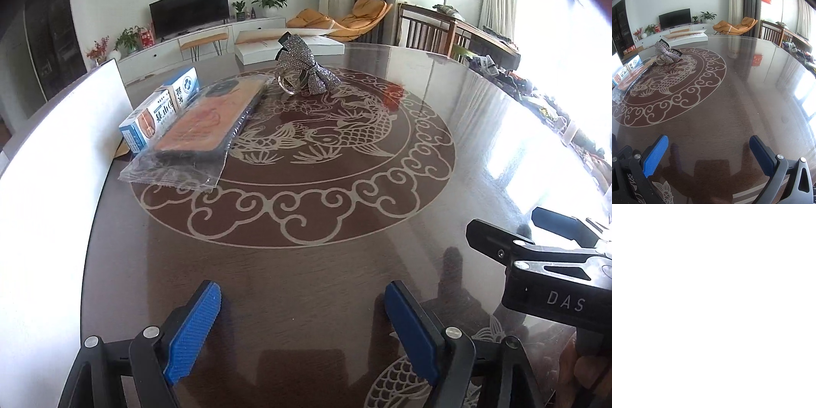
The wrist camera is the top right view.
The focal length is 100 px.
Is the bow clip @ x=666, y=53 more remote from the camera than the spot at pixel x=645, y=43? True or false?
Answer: false
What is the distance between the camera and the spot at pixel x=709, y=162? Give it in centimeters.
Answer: 10.6 centimeters
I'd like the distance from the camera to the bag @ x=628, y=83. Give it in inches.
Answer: 7.5 inches
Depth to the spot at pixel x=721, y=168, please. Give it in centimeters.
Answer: 10.1 centimeters
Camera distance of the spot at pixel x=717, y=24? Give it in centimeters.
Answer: 167.8 centimeters
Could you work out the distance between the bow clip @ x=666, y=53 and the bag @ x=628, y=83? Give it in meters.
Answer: 0.141 meters
